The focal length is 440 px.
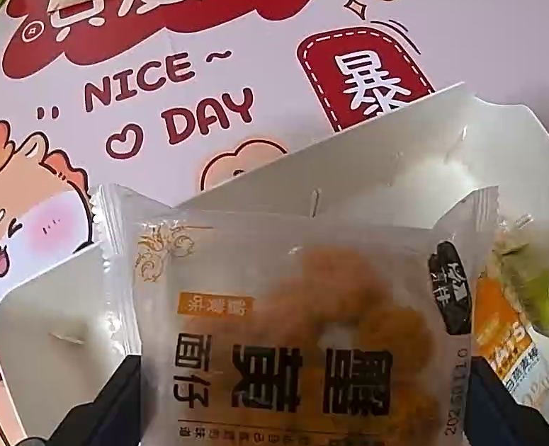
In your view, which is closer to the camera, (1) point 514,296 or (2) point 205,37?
(1) point 514,296

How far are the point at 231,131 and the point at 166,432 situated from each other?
9.62 inches

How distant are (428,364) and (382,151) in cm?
19.9

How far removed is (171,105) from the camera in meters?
0.320

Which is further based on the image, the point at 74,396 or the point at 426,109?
the point at 426,109

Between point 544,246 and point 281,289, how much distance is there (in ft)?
0.737

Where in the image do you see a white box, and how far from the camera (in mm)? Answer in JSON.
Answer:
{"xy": [516, 150], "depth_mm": 247}

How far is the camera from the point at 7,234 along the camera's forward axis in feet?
0.918

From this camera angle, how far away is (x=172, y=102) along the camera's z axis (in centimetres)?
32.1

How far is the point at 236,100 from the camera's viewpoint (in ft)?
1.056

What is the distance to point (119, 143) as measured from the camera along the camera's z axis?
1.008 feet

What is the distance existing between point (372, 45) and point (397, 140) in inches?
4.87

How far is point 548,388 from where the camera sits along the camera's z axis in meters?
0.216

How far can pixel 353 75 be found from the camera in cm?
33.3

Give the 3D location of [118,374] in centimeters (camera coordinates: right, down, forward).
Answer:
(-3.9, 3.7, 9.9)

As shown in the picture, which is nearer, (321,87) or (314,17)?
(321,87)

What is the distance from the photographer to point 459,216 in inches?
4.47

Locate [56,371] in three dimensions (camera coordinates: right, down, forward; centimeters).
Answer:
(-11.9, 7.8, 20.4)
